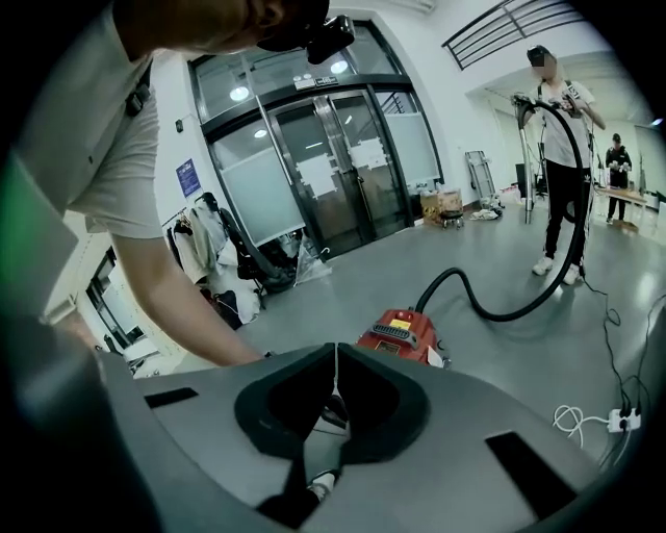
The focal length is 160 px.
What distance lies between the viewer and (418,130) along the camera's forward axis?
205.5cm

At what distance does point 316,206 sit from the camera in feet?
7.250

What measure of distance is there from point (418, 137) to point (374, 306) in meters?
2.926

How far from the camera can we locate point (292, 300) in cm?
175.3

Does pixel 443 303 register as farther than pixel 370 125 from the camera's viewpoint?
No

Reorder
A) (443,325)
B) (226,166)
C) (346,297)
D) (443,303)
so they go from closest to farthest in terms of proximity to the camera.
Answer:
1. (443,325)
2. (443,303)
3. (346,297)
4. (226,166)

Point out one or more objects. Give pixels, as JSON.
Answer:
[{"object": "standing person", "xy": [562, 156]}, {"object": "vacuum", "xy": [401, 334]}, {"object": "hose", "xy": [505, 316]}]

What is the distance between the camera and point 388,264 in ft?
5.637

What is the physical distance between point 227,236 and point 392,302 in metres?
1.902

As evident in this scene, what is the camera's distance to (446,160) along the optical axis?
2.089m

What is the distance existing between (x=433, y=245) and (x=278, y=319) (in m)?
1.968

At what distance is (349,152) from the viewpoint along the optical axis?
200.9 centimetres

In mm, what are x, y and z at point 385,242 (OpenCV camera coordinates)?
(779, -362, 2355)

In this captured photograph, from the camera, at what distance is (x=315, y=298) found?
1.637 m

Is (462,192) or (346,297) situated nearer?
(346,297)

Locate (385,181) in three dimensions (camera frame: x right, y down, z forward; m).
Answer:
(0.791, -1.317, 2.243)

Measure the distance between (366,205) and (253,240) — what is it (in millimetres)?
1813

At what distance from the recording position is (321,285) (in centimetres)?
183.4
